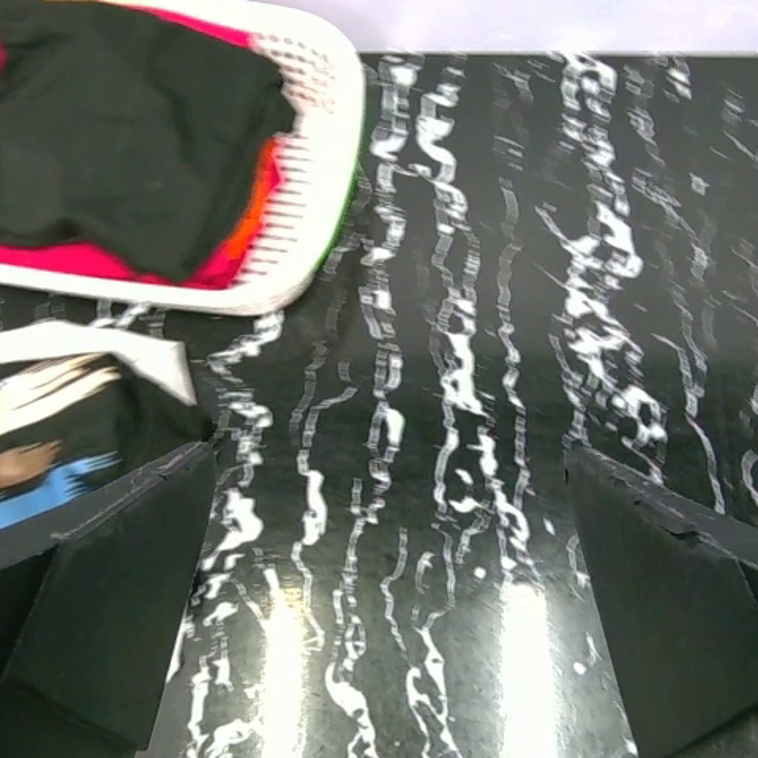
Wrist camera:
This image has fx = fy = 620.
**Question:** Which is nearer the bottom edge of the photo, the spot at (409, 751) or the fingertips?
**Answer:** The spot at (409, 751) is closer to the bottom edge than the fingertips.

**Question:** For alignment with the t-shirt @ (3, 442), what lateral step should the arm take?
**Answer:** Looks like 26.0 cm to the left.

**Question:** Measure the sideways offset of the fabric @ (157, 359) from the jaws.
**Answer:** Maybe 18.4 cm to the left.

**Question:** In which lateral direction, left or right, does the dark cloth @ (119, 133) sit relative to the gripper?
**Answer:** Hmm, left.

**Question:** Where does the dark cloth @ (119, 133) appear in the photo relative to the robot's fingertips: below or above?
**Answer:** The dark cloth @ (119, 133) appears above the robot's fingertips in the photo.

